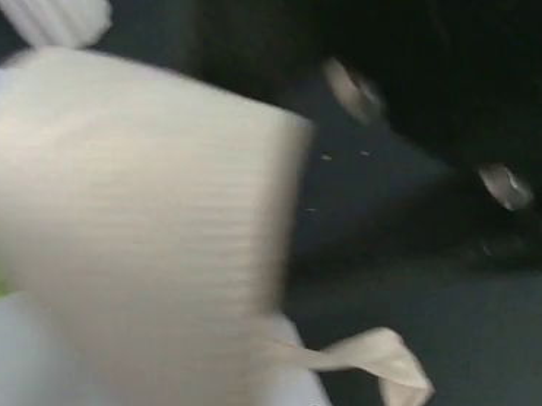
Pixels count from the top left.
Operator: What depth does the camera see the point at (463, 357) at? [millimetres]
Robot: About 291 mm.
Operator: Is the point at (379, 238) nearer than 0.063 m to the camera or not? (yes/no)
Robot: no
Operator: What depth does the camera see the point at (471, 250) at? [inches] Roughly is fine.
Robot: It's about 3 in away.
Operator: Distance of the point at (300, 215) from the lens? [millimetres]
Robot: Roughly 373 mm from the viewpoint.
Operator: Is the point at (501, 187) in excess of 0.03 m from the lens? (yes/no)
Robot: yes
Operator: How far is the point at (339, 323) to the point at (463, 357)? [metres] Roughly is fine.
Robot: That's roughly 0.07 m.
